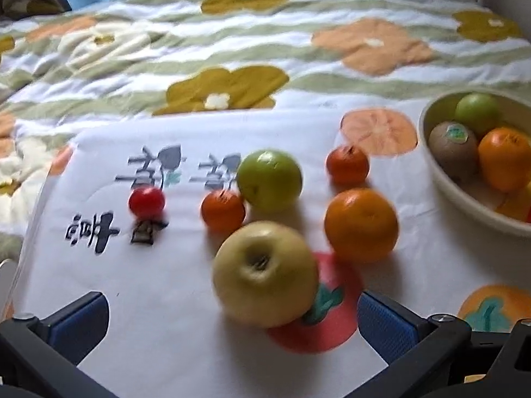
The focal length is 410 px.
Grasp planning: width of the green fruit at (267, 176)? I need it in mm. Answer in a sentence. The green fruit at (267, 176) is roughly 53 mm across.
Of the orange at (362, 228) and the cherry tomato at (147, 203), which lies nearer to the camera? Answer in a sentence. When the orange at (362, 228) and the cherry tomato at (147, 203) are compared by distance to the camera, the closer is the orange.
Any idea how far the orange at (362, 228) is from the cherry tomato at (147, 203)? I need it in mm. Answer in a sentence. The orange at (362, 228) and the cherry tomato at (147, 203) are 180 mm apart.
